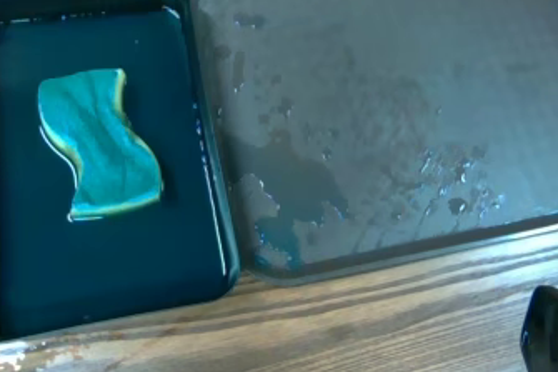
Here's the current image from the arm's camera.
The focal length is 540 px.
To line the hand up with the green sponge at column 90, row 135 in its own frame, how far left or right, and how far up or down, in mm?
left by 126 millimeters and down by 116 millimeters
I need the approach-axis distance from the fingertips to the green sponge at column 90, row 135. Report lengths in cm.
30 centimeters
